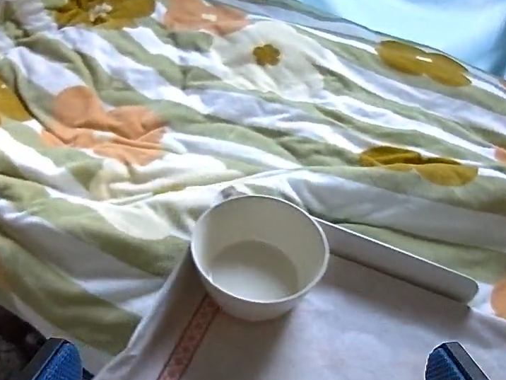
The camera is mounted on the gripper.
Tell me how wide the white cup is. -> About 0.117 meters.
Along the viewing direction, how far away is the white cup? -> About 0.423 meters.
